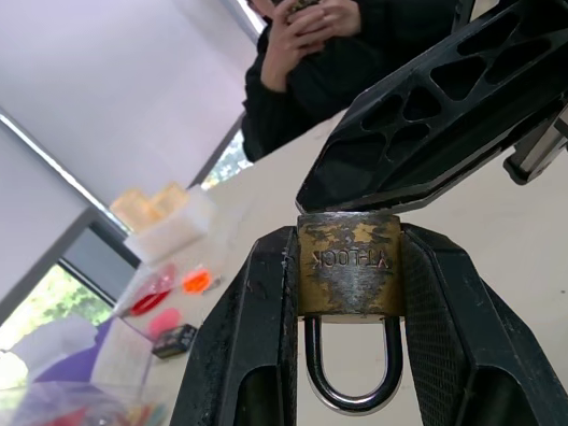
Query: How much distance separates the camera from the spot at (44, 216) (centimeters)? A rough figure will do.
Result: Its depth is about 94cm.
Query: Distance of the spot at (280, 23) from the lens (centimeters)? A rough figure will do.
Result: That's 73cm.
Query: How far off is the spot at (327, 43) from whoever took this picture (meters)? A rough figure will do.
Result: Maybe 0.79m.
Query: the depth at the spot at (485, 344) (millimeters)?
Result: Approximately 60mm.
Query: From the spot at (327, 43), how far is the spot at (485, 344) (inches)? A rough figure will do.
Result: Around 32in, point to point.
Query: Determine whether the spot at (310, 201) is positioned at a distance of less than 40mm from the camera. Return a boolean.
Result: false
